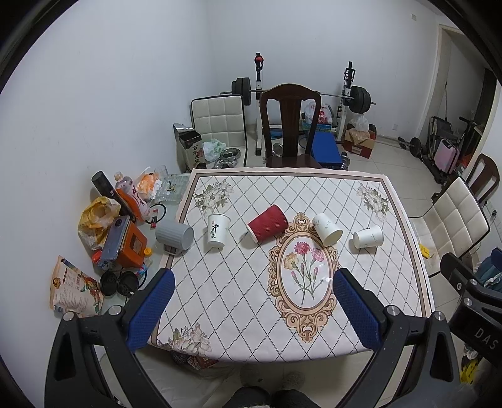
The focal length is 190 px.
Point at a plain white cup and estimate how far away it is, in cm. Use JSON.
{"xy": [328, 231], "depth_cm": 52.1}
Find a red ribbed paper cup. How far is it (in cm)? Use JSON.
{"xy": [270, 222], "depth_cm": 55.0}
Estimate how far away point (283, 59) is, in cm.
161.9
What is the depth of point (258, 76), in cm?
164.0
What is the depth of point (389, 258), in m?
0.510
